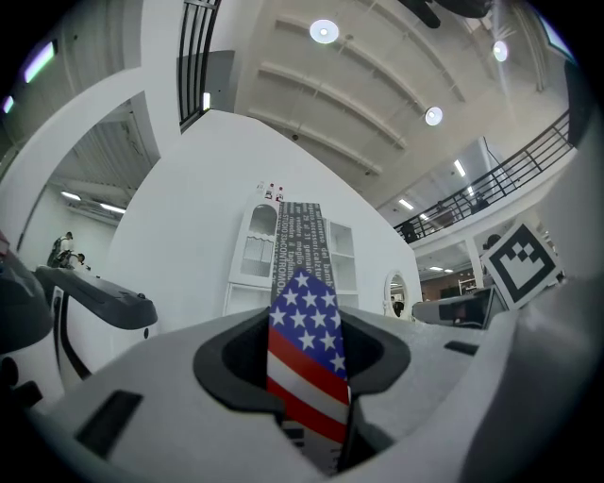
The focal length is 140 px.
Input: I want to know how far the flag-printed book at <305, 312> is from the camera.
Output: 9.0 centimetres from the camera.
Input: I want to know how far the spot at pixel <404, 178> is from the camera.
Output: 486.4 centimetres from the camera.
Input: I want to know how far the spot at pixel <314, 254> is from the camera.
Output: 11.3 centimetres from the camera.
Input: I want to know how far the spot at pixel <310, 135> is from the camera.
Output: 419.2 centimetres from the camera.
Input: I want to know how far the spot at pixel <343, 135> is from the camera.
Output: 434.5 centimetres from the camera.
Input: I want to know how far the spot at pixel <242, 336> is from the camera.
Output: 6.7 centimetres from the camera.
